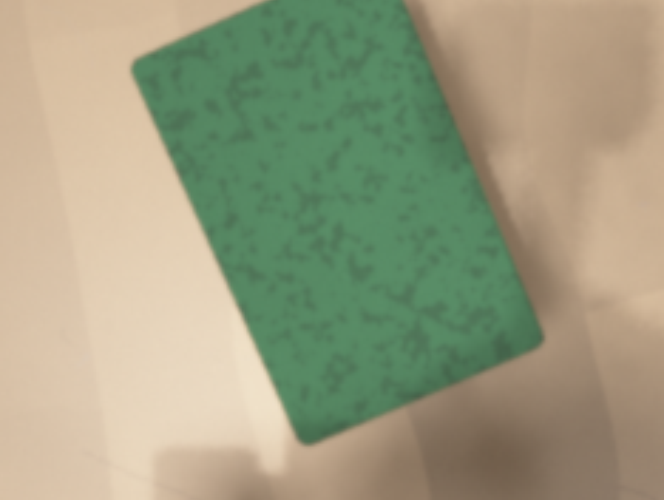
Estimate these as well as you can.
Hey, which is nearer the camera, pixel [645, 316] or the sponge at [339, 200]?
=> The sponge at [339, 200].
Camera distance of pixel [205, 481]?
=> Approximately 19.3 centimetres.
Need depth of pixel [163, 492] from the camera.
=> Approximately 19.4 centimetres.
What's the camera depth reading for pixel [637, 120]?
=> Approximately 18.4 centimetres.
